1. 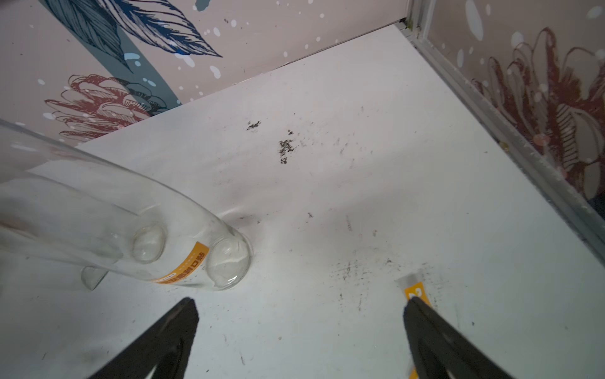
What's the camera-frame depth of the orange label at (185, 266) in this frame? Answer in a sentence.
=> In this image, the depth of the orange label at (185, 266) is roughly 0.184 m.
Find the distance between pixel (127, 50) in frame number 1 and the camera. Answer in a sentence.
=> Pixel (127, 50) in frame number 1 is at a depth of 0.424 m.
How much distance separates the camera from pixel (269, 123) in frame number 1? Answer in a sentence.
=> The camera is separated from pixel (269, 123) in frame number 1 by 0.403 m.
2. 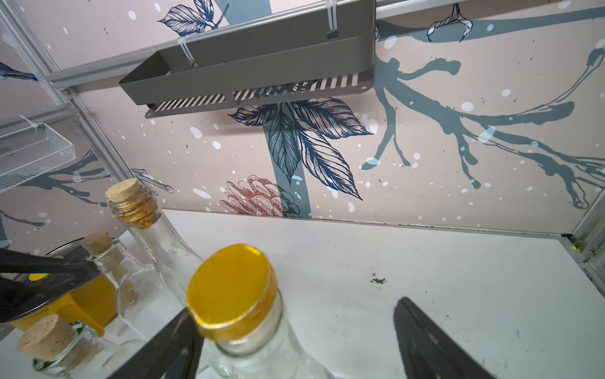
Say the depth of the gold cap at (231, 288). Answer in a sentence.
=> Along the camera's viewing axis, the gold cap at (231, 288) is 0.070 m out.
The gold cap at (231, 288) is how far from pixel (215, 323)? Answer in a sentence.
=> A string stretched from pixel (215, 323) to the gold cap at (231, 288) would measure 0.010 m.
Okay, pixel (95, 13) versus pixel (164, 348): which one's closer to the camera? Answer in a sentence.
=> The nearer to the camera, of pixel (95, 13) and pixel (164, 348), is pixel (164, 348).
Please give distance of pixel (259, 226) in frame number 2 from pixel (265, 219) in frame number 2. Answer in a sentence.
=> Taking depth into account, pixel (259, 226) in frame number 2 and pixel (265, 219) in frame number 2 are 0.025 m apart.
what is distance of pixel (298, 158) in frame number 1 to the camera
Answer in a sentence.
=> Relative to the camera, pixel (298, 158) in frame number 1 sits at a depth of 0.352 m.
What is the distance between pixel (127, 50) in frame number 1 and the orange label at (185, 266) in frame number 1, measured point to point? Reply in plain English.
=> Straight-line distance, pixel (127, 50) in frame number 1 to the orange label at (185, 266) in frame number 1: 0.469 m.
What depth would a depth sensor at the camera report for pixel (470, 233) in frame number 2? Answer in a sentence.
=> Relative to the camera, pixel (470, 233) in frame number 2 sits at a depth of 0.462 m.
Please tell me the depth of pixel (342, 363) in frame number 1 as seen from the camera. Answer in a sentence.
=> From where the picture was taken, pixel (342, 363) in frame number 1 is about 0.219 m away.
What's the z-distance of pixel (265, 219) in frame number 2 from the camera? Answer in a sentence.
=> The camera is separated from pixel (265, 219) in frame number 2 by 0.614 m.
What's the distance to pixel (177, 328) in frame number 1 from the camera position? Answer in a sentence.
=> Measured from the camera, pixel (177, 328) in frame number 1 is 0.081 m away.
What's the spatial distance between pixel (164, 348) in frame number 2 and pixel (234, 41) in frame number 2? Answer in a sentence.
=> Going straight from pixel (164, 348) in frame number 2 to pixel (234, 41) in frame number 2 covers 0.421 m.
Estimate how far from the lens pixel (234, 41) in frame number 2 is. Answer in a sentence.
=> The depth of pixel (234, 41) in frame number 2 is 0.370 m.
